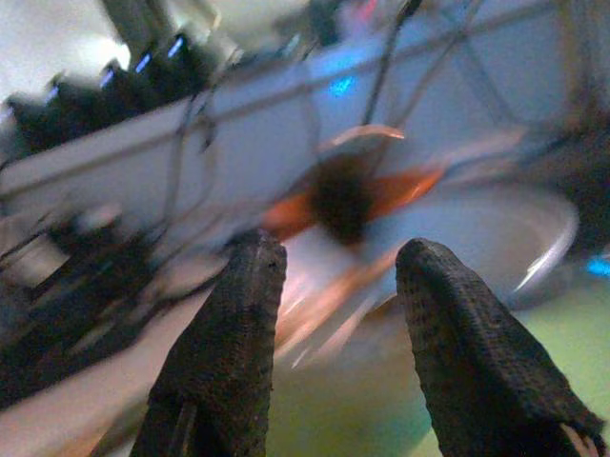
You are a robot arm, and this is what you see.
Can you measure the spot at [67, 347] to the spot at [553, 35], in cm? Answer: roughly 68.5 cm
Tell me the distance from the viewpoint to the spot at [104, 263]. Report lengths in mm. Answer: roughly 515 mm
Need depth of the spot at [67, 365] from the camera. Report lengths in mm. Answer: roughly 341 mm
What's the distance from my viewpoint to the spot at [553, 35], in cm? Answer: roughly 51.4 cm
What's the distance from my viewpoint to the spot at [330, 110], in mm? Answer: roughly 546 mm
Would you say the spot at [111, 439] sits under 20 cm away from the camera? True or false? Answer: false
